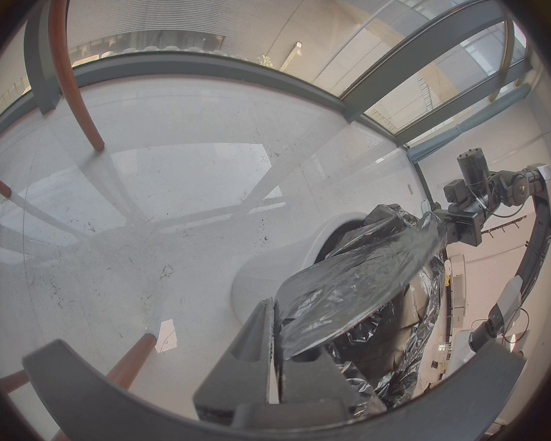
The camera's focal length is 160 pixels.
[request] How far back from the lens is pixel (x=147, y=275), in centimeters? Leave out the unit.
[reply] 23.4
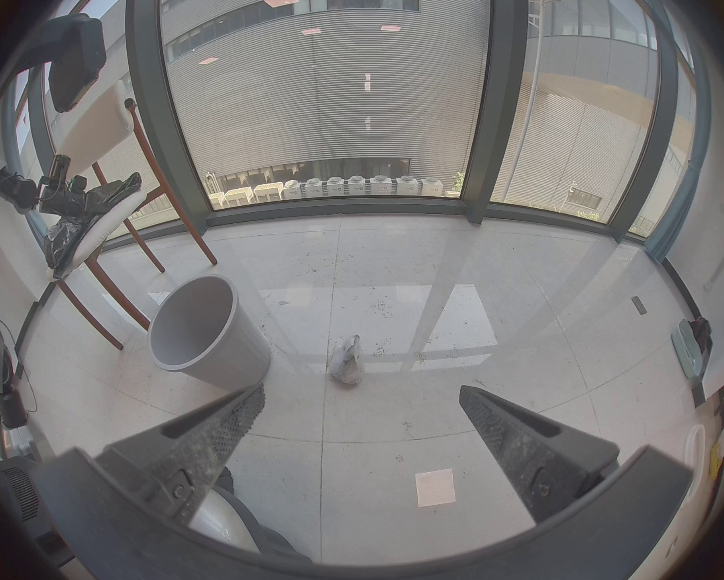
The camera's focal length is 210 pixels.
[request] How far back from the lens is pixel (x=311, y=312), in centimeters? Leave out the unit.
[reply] 63.3
